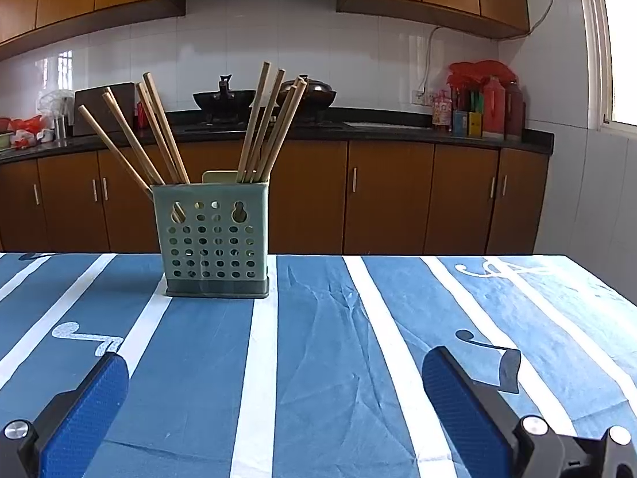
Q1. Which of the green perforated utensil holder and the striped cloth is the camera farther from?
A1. Of the green perforated utensil holder and the striped cloth, the camera is farther from the green perforated utensil holder.

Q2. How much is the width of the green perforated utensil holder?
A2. Width-wise, the green perforated utensil holder comes in at 12.9 centimeters.

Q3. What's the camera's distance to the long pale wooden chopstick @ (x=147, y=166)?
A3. The range from the camera to the long pale wooden chopstick @ (x=147, y=166) is 37.2 centimeters.

